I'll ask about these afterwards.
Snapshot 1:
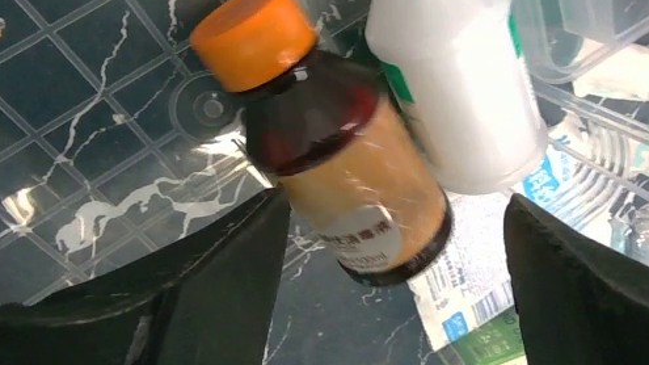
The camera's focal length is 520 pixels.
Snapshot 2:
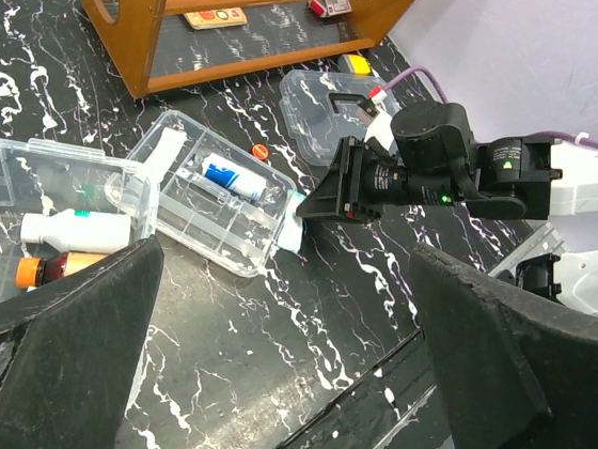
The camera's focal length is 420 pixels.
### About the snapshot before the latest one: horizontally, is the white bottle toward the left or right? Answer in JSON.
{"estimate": "right"}

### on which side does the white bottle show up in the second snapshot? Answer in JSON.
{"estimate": "left"}

